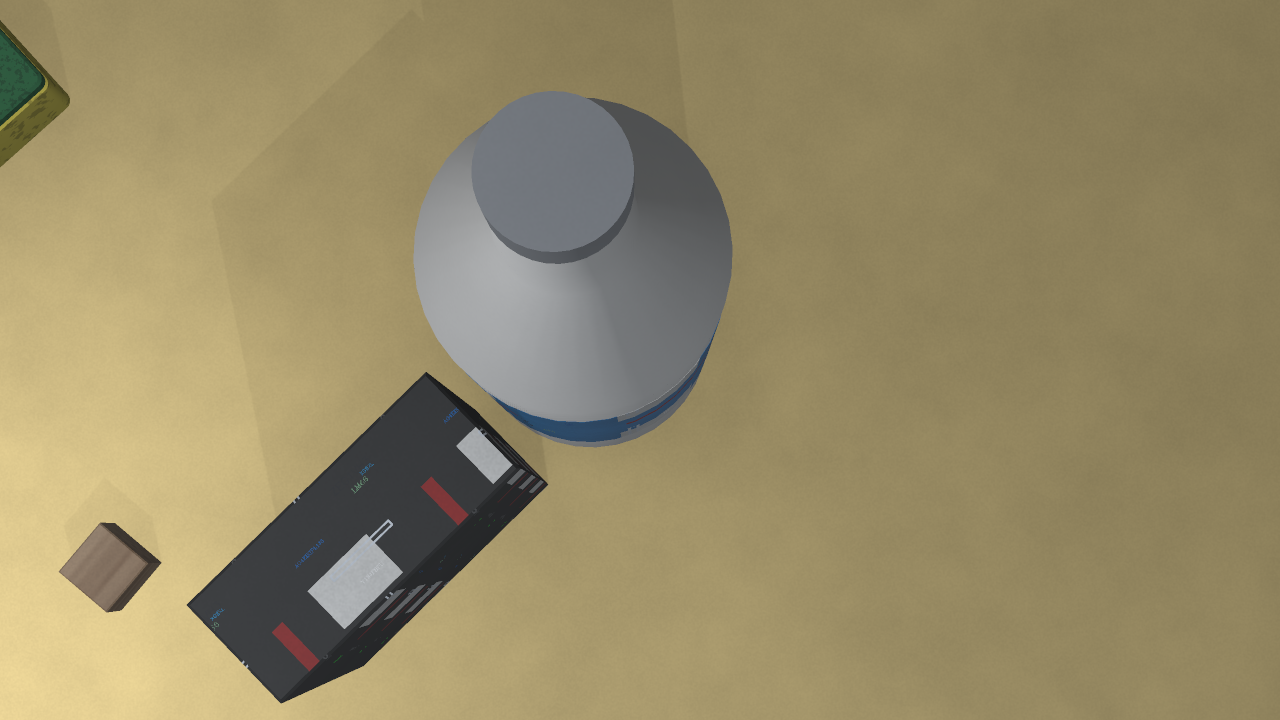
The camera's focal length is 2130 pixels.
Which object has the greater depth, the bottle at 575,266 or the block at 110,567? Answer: The block
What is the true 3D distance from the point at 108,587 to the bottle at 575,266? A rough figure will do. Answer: About 304 millimeters
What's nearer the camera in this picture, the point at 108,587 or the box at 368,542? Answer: The box at 368,542
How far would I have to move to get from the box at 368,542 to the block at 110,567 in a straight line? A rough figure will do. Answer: About 170 millimeters
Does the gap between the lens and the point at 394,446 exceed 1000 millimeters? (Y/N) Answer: N
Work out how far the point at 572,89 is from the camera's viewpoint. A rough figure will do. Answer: About 699 millimeters
